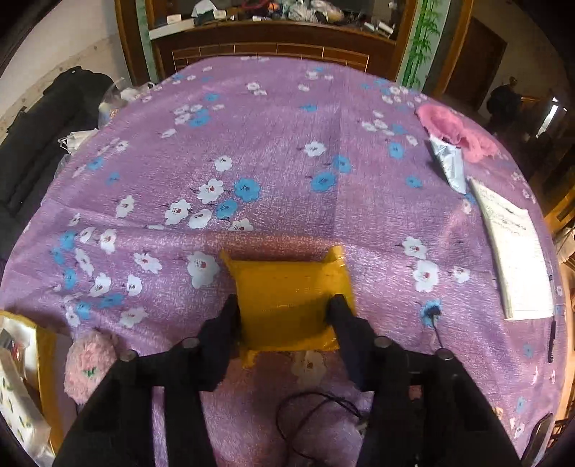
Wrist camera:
The image puts the spot at pixel (326,376) at a depth of 11.8cm.
The actual distance between the spot at pixel (378,285) and the spot at pixel (399,342) is close to 4.4cm.
The estimated depth of the spot at pixel (161,182) from the camera is 18.6cm.
Straight-line distance, the spot at pixel (161,182) to the spot at pixel (286,323): 17.5cm.
The camera sees the spot at pixel (399,342) at a depth of 12.6cm.
